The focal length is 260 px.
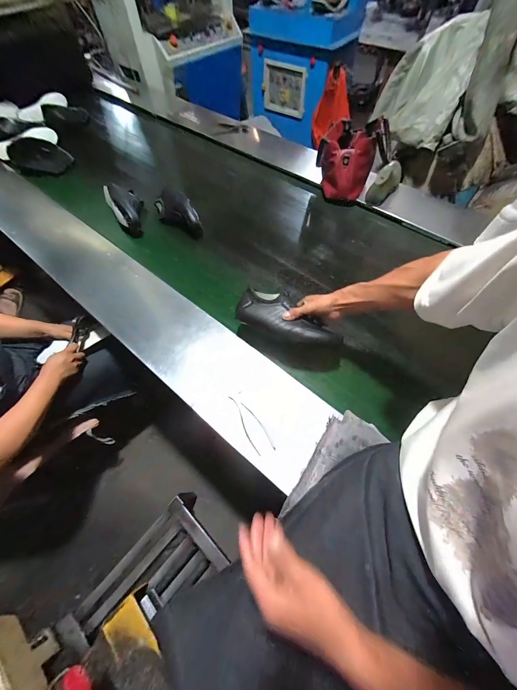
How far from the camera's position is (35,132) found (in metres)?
1.214

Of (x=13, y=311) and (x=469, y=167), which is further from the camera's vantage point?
(x=13, y=311)

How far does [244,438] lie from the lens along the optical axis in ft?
1.939

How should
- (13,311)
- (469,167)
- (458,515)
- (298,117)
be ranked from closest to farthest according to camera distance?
(458,515), (469,167), (13,311), (298,117)

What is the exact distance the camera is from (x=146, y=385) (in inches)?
41.92

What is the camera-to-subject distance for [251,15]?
1688 millimetres

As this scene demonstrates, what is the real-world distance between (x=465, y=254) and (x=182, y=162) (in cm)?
128.8

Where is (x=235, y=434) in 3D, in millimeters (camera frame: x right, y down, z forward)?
(-52, 205, 594)

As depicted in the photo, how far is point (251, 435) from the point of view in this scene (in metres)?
0.596

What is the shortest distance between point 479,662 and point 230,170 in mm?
1466

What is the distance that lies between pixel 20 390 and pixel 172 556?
0.744 metres

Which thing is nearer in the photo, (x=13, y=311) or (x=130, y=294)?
(x=130, y=294)

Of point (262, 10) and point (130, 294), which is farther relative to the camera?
point (262, 10)

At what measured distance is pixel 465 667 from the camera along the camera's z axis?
27.5 cm

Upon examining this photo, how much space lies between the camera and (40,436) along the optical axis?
81.7 cm

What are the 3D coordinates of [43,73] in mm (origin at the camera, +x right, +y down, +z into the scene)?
(-1144, -1442, 1376)

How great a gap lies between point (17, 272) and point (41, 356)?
1296mm

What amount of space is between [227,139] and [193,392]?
1323mm

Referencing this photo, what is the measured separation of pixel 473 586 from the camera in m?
0.277

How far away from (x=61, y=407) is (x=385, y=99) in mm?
1965

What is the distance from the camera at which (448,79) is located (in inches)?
40.85

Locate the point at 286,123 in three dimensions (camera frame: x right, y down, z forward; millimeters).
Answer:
(228, -1797, 2101)

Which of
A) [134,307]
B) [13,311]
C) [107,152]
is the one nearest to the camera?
[134,307]
